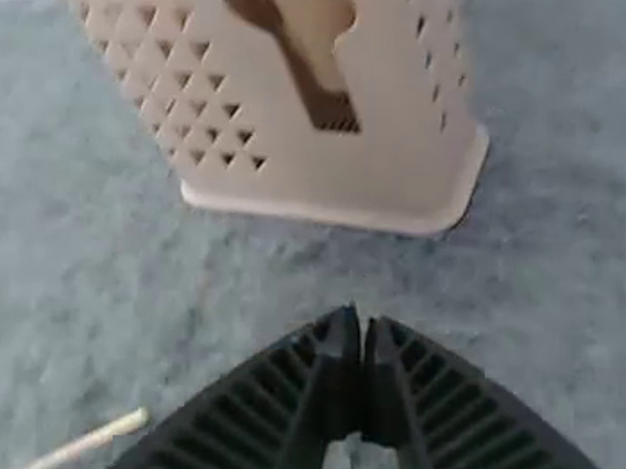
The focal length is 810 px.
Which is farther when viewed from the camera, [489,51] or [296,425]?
[489,51]

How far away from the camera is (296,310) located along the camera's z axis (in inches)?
12.29

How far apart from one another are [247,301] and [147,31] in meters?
0.11

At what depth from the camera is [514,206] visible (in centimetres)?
30.5

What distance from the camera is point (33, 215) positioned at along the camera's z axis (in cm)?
39.3

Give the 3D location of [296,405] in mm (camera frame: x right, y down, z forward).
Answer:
(-2, 22, 109)

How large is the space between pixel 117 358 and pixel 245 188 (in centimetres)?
8.5

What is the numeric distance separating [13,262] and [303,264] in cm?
14.0

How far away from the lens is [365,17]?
0.26 m

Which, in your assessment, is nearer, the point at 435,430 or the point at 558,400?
the point at 435,430

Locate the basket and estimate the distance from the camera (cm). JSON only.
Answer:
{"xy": [272, 52], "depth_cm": 29.4}

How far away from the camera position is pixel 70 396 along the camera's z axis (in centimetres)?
32.5

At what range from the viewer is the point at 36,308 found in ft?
1.17

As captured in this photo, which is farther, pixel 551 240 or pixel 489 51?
pixel 489 51

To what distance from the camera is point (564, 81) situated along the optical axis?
1.092 feet

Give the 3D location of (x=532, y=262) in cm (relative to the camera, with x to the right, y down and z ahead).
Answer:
(7.9, 1.0, 28.7)

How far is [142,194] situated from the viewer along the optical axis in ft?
1.25

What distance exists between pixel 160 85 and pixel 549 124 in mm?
158
